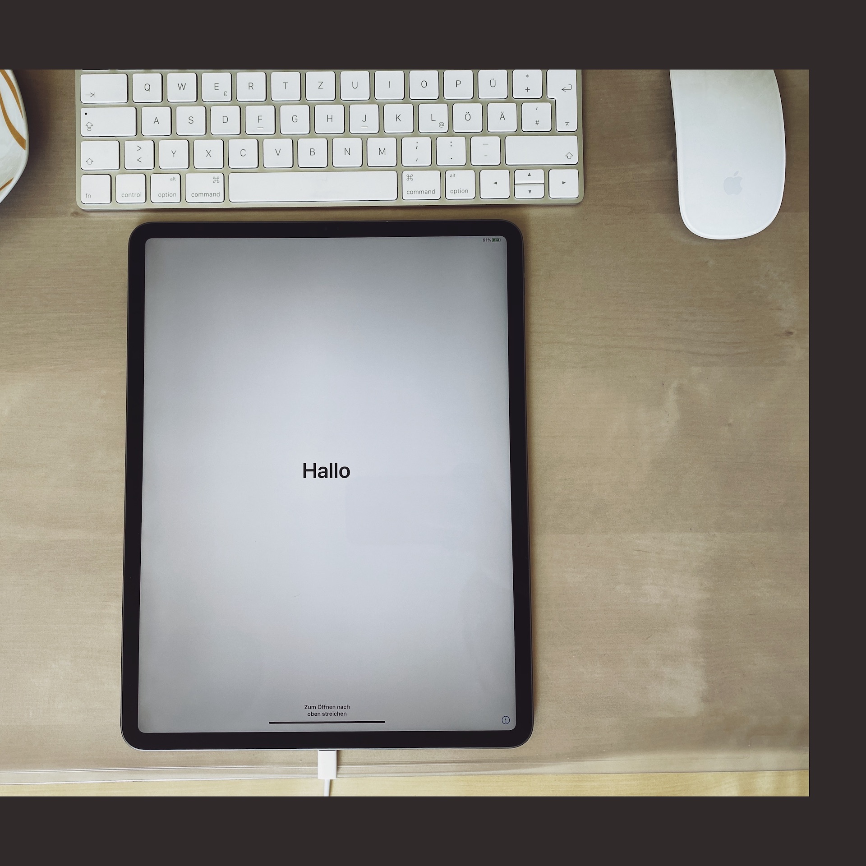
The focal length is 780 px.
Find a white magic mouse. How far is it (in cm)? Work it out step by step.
Pixel: (729, 149)
Edges: (724, 69), (733, 236)
Size in pixels = √((733 − 724)² + (236 − 69)²) = 167 px
Actual size ≈ 9.0 cm
Distance from the camera = focal length × actual size / size in pixels = 780 × 9.0 / 167 = 42.0 cm
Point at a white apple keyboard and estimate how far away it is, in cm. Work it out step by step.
Pixel: (328, 139)
Edges: (77, 139), (579, 134)
Size in pixels = √((579 − 77)² + (139 − 134)²) = 502 px
Actual size ≈ 27.9 cm
Distance from the camera = focal length × actual size / size in pixels = 780 × 27.9 / 502 = 43.4 cm
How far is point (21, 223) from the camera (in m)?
0.438
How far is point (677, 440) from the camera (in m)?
0.432
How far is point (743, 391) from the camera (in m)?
0.433
